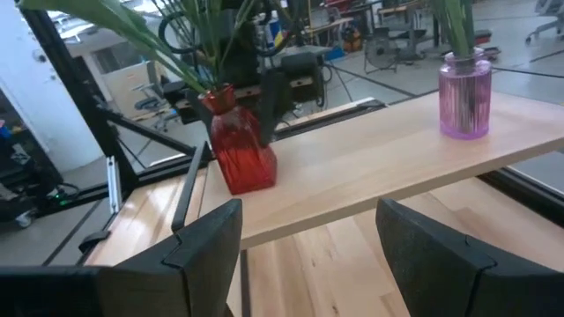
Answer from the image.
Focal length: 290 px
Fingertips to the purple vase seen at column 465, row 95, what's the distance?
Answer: 24.9 centimetres
